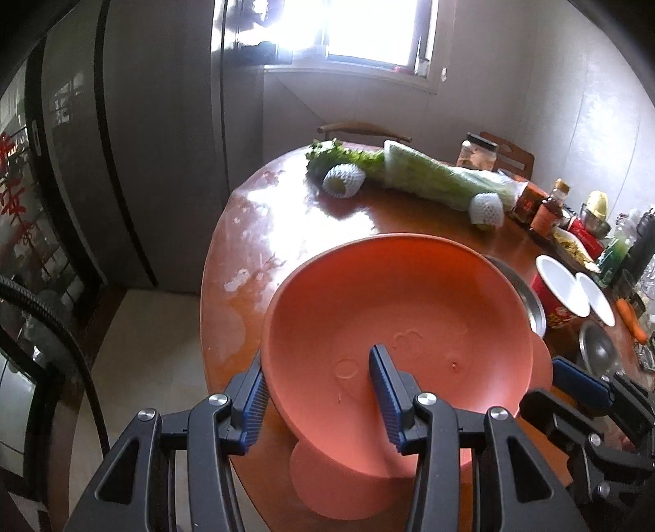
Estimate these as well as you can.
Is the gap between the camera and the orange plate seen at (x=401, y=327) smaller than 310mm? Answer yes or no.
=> yes
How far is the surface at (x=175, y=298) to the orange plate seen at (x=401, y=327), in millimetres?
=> around 1266mm
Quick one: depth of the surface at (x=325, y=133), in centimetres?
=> around 107.7cm
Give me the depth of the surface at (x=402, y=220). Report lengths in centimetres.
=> around 35.5cm
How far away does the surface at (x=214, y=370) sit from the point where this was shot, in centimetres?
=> around 17.5cm
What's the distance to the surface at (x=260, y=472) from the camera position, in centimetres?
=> around 12.8cm
